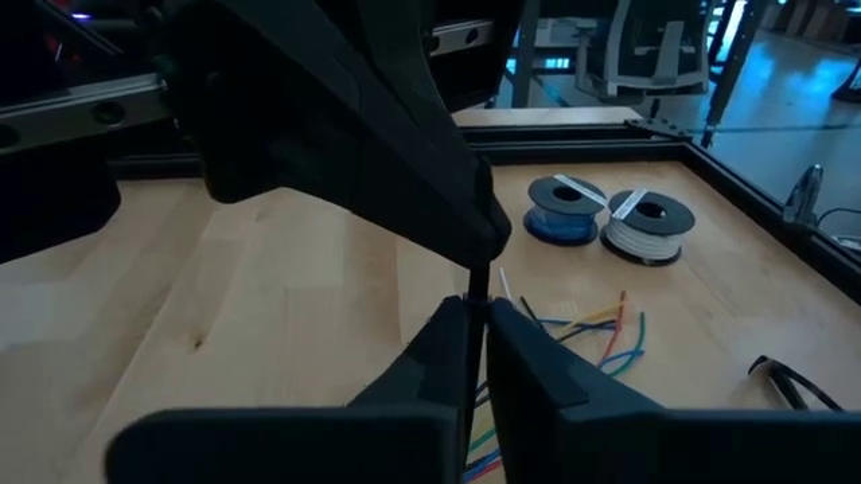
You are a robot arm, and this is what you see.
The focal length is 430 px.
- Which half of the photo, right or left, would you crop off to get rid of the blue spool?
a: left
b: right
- b
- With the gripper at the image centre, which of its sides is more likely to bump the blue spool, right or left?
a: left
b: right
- b
